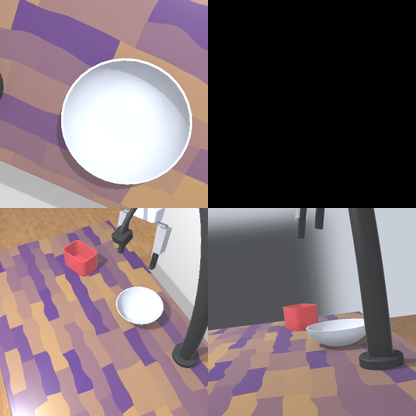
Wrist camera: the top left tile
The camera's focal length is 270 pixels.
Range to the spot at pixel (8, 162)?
46.6 cm

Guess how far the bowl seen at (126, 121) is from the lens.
41.6 cm

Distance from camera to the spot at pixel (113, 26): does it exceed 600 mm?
No

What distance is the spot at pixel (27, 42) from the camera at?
41.7 cm

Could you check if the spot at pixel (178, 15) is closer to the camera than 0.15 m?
No

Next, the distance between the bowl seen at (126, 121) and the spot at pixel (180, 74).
10.9 cm

